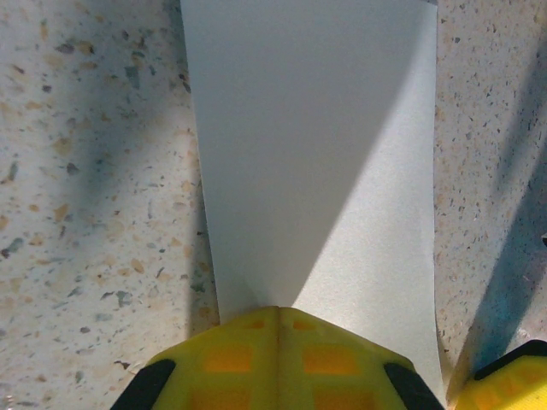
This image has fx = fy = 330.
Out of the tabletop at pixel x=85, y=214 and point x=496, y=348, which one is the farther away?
point x=496, y=348
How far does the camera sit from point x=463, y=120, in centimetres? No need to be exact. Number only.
14
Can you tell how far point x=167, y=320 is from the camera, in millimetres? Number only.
78
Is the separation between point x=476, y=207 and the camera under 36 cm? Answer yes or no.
Yes
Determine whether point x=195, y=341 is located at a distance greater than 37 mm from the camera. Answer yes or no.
Yes
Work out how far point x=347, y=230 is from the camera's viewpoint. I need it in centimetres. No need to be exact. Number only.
11
